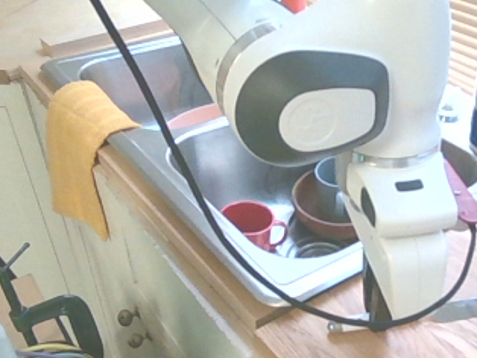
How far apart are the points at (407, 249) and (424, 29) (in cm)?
16.0
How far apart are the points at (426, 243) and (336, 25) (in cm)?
17.5
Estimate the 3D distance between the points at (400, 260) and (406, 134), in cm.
9.6
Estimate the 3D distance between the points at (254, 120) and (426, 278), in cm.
18.2
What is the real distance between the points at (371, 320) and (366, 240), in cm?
9.9
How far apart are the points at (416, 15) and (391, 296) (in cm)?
21.0
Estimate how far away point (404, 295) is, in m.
0.47
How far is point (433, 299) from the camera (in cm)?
47.5
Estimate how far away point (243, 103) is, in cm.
39.4
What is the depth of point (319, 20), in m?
0.40
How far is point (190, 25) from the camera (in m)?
0.46
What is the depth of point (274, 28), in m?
0.41
